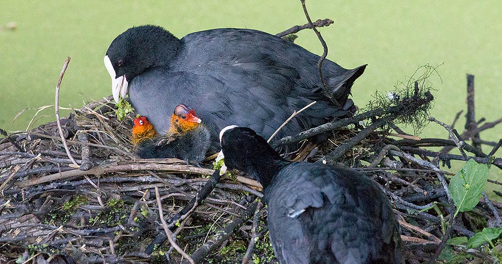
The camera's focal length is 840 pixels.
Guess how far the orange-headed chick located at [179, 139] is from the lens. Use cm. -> 106.9 cm.
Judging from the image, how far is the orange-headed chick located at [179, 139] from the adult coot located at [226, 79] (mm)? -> 95 mm.
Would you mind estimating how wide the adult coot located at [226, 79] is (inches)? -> 6.1 in.
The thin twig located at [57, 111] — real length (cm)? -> 12.2 cm.
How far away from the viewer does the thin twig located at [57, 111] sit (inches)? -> 38.9 in.
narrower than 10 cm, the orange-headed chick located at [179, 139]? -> Yes.
